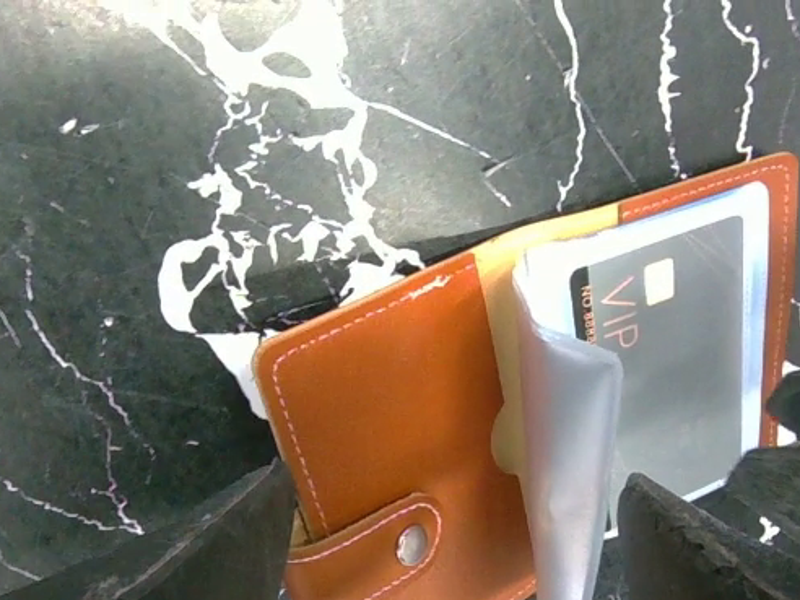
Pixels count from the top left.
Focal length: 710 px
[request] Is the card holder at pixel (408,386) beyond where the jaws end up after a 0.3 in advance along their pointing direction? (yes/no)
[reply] yes
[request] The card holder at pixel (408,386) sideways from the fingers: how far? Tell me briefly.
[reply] Just about 0.4 in to the left.
